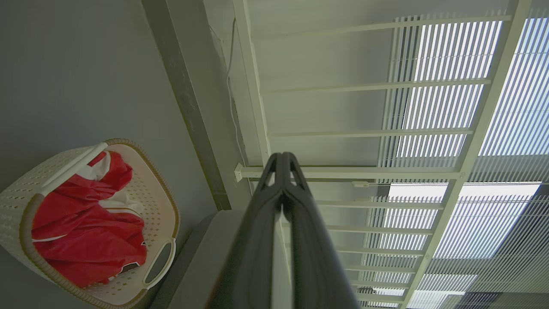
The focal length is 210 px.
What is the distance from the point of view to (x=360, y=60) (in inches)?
35.23

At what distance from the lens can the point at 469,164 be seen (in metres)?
0.794

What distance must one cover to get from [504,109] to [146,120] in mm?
1366

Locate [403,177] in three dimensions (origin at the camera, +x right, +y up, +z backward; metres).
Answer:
(0.558, -0.130, -0.887)

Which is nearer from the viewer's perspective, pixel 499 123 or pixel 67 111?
pixel 67 111

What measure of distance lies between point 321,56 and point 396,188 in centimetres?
71.9

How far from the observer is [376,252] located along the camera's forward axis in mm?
1168

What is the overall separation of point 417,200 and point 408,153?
28.3 cm

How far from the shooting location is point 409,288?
1.224m

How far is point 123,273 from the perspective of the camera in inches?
16.15

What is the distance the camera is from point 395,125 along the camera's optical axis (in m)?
0.835

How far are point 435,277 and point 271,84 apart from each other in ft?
5.440

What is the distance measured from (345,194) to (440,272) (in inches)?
35.76

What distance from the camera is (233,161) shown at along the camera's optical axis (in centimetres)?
101.3

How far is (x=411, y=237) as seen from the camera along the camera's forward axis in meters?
1.107

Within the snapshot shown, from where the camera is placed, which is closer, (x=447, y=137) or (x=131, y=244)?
(x=131, y=244)

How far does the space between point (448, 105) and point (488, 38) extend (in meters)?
0.242

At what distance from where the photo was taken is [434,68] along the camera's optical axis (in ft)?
2.369

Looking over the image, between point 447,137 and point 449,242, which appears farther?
point 449,242

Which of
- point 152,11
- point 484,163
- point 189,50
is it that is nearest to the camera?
point 152,11

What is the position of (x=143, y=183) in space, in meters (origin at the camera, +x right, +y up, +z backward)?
(-0.290, -0.081, -0.459)

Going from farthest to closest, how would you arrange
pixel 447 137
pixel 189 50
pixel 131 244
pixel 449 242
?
pixel 449 242 → pixel 447 137 → pixel 189 50 → pixel 131 244

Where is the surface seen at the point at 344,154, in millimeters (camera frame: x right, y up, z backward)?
(349, -35, -1036)
